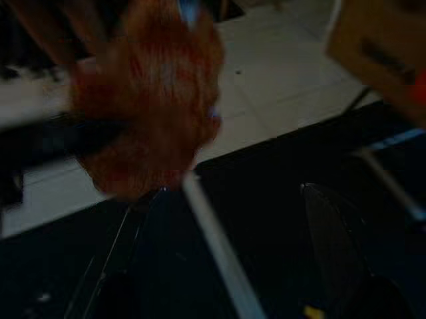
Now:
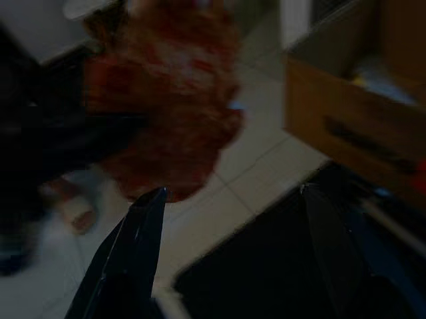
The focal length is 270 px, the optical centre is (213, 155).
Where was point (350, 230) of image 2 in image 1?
on the gripper
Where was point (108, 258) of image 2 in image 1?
on the gripper
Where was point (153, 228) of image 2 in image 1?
on the gripper
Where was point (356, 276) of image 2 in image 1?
on the gripper
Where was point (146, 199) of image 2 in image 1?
on the gripper
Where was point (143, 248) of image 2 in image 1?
on the gripper
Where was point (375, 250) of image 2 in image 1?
on the gripper
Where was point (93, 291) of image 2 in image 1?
on the gripper
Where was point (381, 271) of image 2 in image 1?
on the gripper
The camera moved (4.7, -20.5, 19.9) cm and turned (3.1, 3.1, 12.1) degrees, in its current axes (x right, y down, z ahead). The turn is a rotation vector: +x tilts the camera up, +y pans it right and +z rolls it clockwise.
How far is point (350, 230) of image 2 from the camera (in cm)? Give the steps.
Same point in image 1: it moves with the camera, so can't triangulate
Depth by eye ≈ 7.6 cm
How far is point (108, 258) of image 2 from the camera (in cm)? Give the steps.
Same point in image 1: it moves with the camera, so can't triangulate
Depth by eye ≈ 7.1 cm
